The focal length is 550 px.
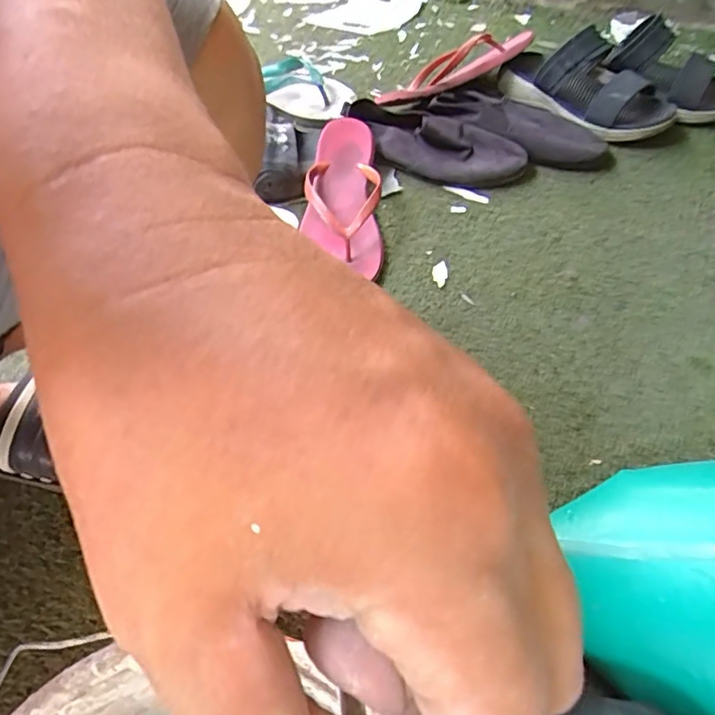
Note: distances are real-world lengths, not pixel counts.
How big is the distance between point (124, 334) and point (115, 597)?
0.140ft

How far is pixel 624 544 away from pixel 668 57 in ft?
2.651

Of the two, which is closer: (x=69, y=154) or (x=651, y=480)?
(x=69, y=154)

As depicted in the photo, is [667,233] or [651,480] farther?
[667,233]

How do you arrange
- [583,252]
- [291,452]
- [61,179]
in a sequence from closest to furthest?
[291,452] → [61,179] → [583,252]

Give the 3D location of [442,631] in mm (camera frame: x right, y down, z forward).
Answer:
(11, 36, 72)

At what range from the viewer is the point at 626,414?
0.503m

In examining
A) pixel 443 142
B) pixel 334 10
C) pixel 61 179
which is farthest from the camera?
pixel 334 10

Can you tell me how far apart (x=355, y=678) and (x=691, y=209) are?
0.715m

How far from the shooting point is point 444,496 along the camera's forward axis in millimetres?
70

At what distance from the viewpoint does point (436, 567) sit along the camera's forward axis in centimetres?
6.9

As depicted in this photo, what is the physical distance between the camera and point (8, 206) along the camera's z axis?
0.331 feet

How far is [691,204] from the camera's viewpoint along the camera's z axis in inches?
25.77

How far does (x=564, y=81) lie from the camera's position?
2.408 ft

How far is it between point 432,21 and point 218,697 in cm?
118.7

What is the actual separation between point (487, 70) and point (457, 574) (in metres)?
0.858

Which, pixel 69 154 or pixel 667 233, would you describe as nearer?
pixel 69 154

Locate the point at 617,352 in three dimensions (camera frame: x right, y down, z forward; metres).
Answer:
(0.258, -0.005, 0.541)

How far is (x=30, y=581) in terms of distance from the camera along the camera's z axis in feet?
1.469

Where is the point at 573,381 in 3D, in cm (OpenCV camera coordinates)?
(20.7, 2.3, 52.4)

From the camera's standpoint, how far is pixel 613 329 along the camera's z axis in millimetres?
558

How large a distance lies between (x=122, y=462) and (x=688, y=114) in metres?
0.866

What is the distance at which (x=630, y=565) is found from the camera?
36.2 cm
